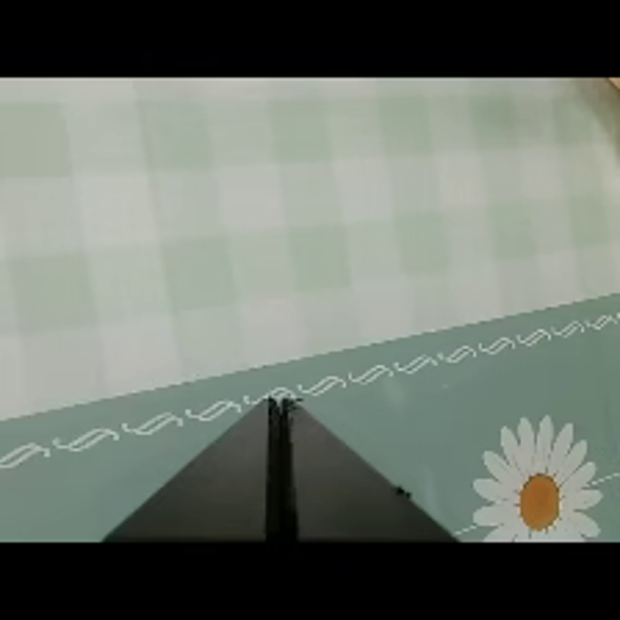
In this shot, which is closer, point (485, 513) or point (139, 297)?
point (139, 297)

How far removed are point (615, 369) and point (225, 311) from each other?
1.018 ft

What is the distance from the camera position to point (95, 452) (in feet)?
1.111

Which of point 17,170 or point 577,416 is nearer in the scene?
point 17,170

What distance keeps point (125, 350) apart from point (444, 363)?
0.674 feet

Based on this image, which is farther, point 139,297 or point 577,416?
point 577,416

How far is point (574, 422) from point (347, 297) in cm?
20.4

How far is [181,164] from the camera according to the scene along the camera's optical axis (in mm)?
366

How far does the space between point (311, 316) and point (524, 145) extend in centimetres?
21.2

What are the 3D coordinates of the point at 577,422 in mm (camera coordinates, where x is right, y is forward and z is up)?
(208, 479, -73)

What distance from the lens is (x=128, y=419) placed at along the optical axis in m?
0.347

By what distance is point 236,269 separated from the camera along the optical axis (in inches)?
14.80

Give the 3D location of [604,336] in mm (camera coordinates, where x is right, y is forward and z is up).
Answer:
(235, 496, -12)

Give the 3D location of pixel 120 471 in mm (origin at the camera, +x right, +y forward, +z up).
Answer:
(-87, 343, -78)

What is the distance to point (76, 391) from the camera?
1.103 ft

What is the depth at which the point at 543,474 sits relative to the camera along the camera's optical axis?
1.518 feet

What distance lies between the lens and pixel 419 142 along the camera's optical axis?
0.434 metres

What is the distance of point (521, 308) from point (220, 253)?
0.222 m

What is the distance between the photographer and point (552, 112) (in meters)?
0.485

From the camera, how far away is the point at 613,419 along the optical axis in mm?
495

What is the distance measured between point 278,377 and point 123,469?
99 mm
